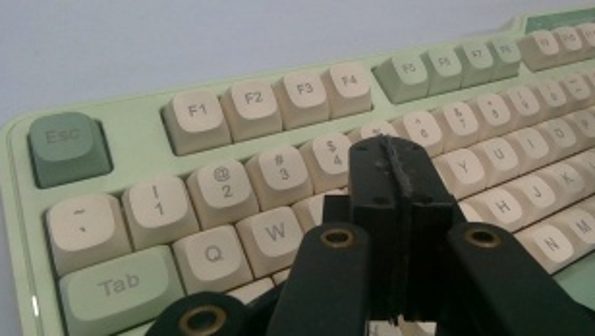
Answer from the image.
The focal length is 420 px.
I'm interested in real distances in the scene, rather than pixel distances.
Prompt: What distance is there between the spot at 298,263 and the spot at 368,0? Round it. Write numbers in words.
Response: Twenty-three centimetres.

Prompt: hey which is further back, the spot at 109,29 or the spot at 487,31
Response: The spot at 487,31.

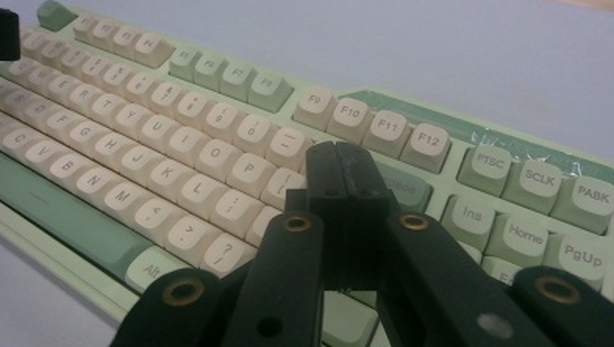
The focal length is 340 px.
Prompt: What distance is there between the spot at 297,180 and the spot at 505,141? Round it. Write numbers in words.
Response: Ten centimetres.

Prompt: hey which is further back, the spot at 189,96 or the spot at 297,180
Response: The spot at 189,96.

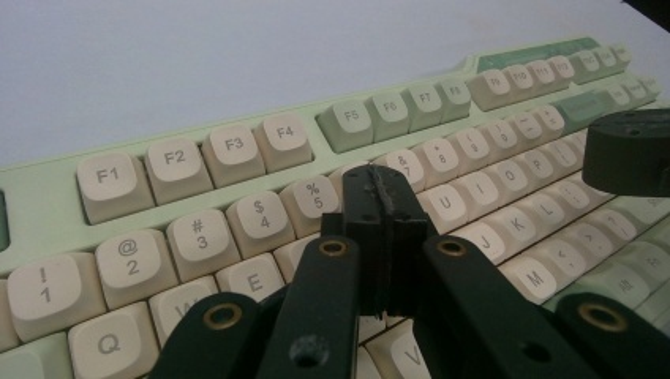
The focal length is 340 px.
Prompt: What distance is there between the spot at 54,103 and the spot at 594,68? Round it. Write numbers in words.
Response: Twenty-nine centimetres.

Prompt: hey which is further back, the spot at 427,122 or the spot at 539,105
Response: The spot at 539,105.

